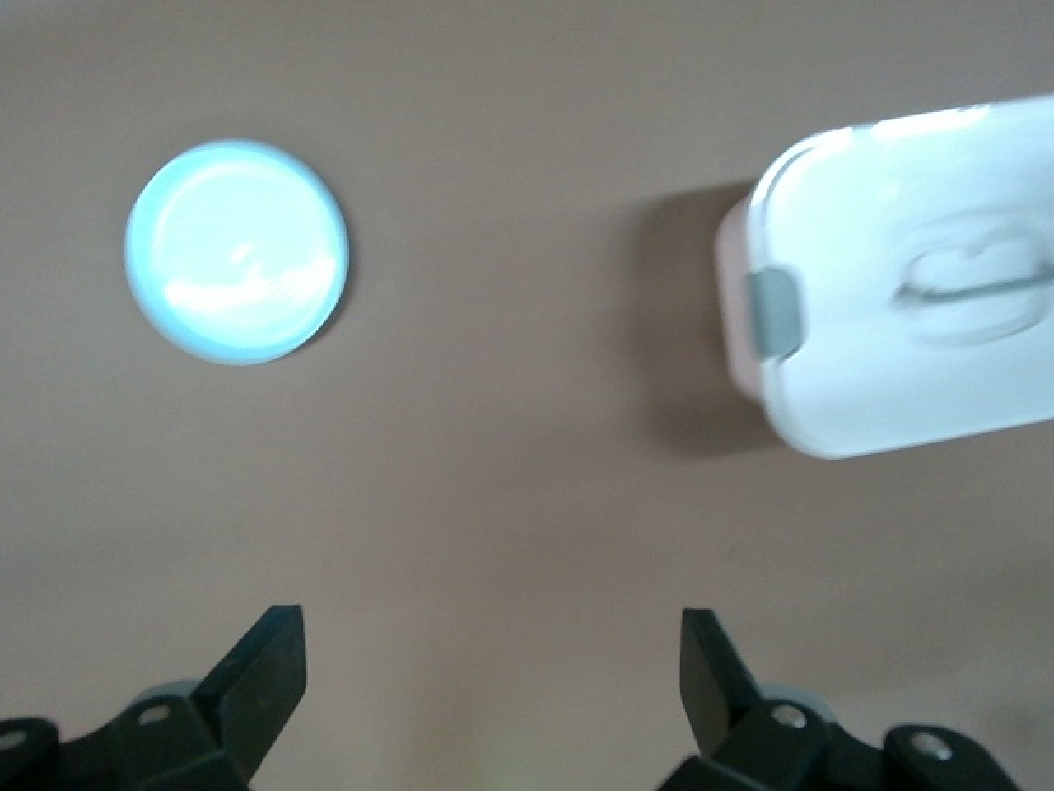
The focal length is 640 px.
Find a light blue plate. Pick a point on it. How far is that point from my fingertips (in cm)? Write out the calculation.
Where the fingertips would meet: at (492, 644), depth ≈ 16.4 cm
Light blue plate: at (236, 239), depth ≈ 56.4 cm
Ahead = object depth − fingertip depth = 56.4 − 16.4 = 40.0 cm
Right of the fingertips ≈ -25.3 cm
Down from the fingertips ≈ -20.7 cm
Distance = √(ahead² + right² + down²) = √(40.0² + (-25.3)² + (-20.7)²) = 51.7 cm
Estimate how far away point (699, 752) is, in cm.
67.6
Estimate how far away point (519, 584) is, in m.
0.643
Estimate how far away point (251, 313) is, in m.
0.575
